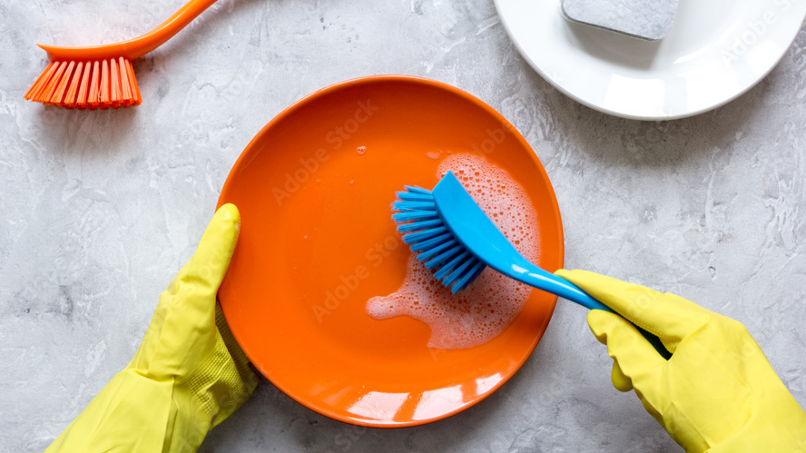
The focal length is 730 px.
Can you tell how far the blue brush handle located at (577, 297) is from the camera, in cm? -> 43.2 cm
Length of the straight line joining the blue brush handle located at (577, 297) and the orange scrub brush located at (116, 58), in cm? -> 32.4 cm
Report the point-to-point distance between the orange plate located at (363, 251) and point (598, 240). [cm] -> 15.6 cm
